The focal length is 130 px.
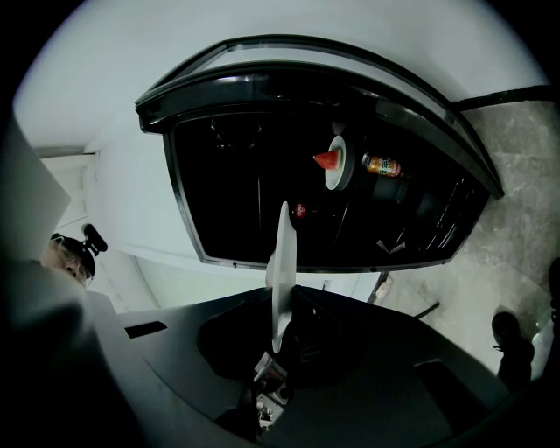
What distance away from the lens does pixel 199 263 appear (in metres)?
0.78

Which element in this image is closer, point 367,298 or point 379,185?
point 379,185

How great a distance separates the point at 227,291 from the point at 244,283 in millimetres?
220

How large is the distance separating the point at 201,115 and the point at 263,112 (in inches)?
3.81

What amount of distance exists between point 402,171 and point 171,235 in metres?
1.20

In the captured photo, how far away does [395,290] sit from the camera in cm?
71.7

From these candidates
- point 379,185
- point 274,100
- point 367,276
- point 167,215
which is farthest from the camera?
point 367,276

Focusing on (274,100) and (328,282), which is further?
(328,282)

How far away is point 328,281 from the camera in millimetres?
1063

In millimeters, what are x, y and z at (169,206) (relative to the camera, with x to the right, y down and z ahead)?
(-701, -105, 651)

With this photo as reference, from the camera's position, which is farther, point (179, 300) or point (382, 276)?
point (179, 300)

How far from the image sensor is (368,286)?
0.83 metres

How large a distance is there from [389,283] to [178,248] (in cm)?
151.6

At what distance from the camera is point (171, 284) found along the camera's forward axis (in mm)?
1068

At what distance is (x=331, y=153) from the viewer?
0.974 ft

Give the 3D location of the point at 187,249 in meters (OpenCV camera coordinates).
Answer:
(-0.640, 0.174, 0.750)

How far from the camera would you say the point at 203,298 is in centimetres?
109.7

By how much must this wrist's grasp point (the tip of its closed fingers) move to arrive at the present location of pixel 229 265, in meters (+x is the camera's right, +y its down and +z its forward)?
(-0.145, 0.063, 0.234)

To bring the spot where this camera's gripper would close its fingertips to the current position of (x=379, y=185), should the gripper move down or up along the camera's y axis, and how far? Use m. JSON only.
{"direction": "up", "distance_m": 0.204}

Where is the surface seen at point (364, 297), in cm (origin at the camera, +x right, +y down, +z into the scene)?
(62.0, 57.6, 86.9)

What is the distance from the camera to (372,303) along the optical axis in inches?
35.46

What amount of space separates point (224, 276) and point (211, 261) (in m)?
0.77

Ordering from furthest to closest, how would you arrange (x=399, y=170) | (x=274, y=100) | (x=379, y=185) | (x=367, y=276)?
(x=367, y=276) → (x=379, y=185) → (x=399, y=170) → (x=274, y=100)

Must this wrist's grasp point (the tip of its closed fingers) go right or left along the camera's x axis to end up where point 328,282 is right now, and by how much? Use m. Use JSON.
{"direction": "right", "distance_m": 0.383}

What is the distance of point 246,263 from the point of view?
334mm

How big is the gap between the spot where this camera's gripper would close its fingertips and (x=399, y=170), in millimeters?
462

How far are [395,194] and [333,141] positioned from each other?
43.2 cm
